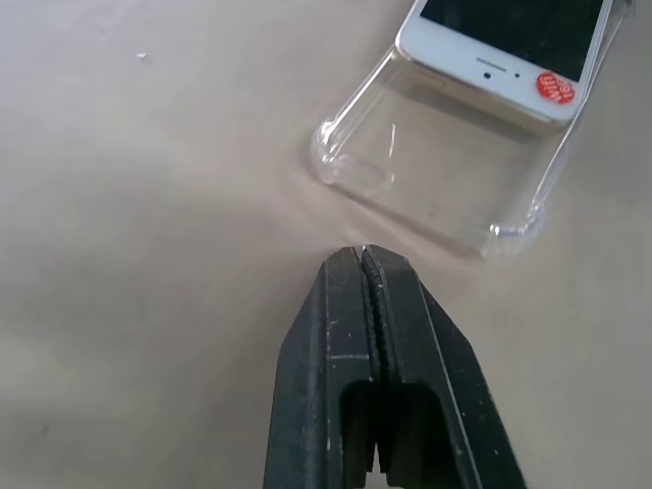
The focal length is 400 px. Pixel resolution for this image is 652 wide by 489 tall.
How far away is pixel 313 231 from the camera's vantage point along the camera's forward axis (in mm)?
118

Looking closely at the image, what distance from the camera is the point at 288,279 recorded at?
4.38 inches

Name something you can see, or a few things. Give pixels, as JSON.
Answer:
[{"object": "clear phone case", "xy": [438, 178]}]

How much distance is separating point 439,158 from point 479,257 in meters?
0.03

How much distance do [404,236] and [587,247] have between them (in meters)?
0.05

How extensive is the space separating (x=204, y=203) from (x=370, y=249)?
46 millimetres

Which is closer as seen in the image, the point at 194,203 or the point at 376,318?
the point at 376,318

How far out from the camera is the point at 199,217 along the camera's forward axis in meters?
0.11

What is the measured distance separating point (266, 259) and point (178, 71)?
2.45 inches

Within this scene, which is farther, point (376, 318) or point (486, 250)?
point (486, 250)

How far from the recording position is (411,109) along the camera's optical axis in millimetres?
120

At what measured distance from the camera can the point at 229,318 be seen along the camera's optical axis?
0.10 m

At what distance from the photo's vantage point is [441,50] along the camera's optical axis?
11.1 cm

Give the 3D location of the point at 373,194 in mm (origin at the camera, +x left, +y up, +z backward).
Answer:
(-13, 14, -109)

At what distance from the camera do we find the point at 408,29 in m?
0.11

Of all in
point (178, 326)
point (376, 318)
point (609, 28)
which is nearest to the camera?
point (376, 318)

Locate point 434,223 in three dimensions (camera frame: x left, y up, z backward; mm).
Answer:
(-29, 6, -109)

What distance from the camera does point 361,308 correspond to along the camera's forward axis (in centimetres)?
6.9
